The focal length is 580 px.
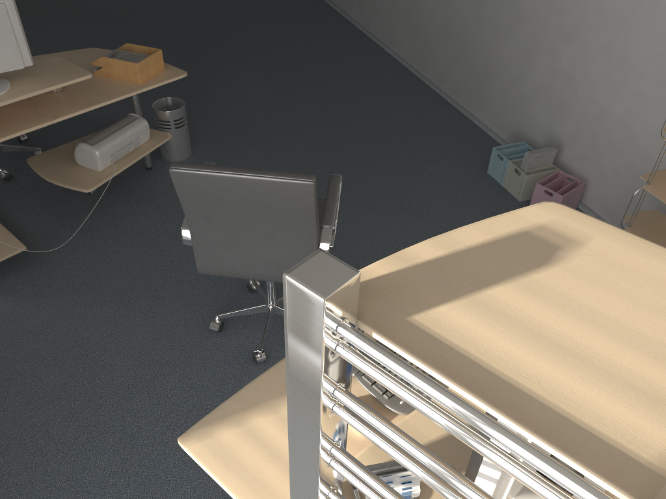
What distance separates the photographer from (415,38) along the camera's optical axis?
5069 millimetres

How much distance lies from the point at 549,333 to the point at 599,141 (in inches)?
117

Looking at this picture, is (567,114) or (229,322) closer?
(229,322)

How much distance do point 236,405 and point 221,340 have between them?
1.16m

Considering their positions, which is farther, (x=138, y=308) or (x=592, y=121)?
(x=592, y=121)

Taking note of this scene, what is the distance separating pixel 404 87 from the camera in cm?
494

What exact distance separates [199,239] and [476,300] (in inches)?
60.3

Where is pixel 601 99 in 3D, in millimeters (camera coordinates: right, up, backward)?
(1540, 862, -3302)

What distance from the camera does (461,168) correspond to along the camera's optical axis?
3.94m

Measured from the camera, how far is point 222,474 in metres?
1.41

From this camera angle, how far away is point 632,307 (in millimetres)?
841

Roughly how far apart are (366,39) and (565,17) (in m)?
2.70

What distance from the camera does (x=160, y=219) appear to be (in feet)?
11.1

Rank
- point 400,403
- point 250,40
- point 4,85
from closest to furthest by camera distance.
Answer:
point 400,403 < point 4,85 < point 250,40

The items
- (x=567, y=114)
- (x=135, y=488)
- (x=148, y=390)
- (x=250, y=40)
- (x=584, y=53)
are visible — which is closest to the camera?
(x=135, y=488)

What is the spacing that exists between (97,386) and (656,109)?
9.95 feet

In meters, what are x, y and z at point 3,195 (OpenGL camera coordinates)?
(-2.02, 0.33, -3.54)

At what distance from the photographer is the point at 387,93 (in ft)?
15.9

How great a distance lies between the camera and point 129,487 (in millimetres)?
2134

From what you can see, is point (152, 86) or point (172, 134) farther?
point (172, 134)

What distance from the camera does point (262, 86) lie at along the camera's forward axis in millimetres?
4871

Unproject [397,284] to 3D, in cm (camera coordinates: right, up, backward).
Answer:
(10, -5, -86)

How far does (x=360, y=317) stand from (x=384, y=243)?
249cm
